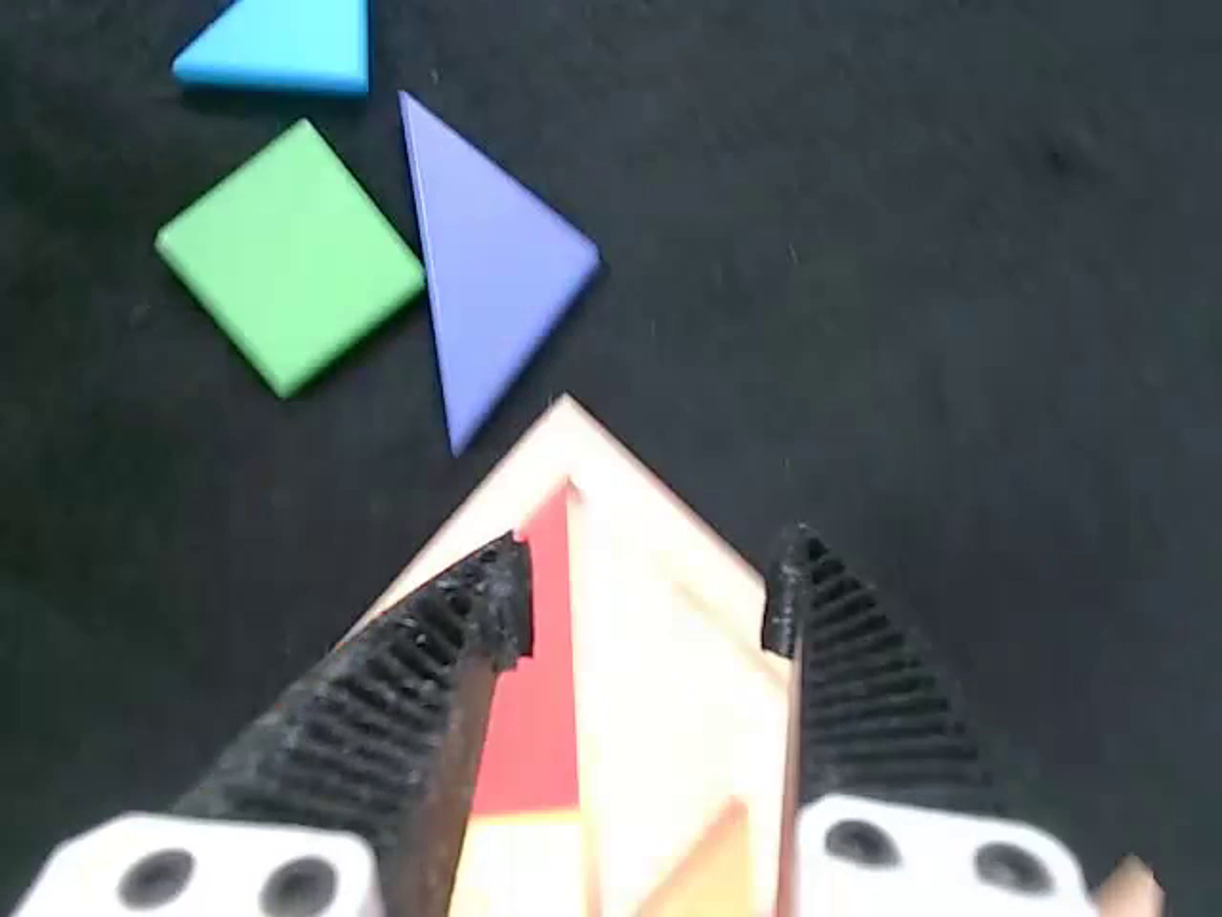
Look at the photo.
> To get the green square at <287, 253> more centred, should the arm rotate the camera a bit right?
No.
> To centre the light blue triangle at <287, 48> in the shot, which way should the camera pan, left or right?
Left.
> Treated as a south-up map, would the light blue triangle at <287, 48> lie to the south of the purple triangle at <489, 256>?
Yes.
> Should a rope on the light blue triangle at <287, 48> be pulled rightwards to centre it in the frame?
Yes.
> Which of the light blue triangle at <287, 48> or the green square at <287, 253> sits with a smaller gap to the image's lower border?
The green square.
> If this photo were mirrored left-to-right, would the green square at <287, 253> then appear to the right of the purple triangle at <489, 256>?
Yes.
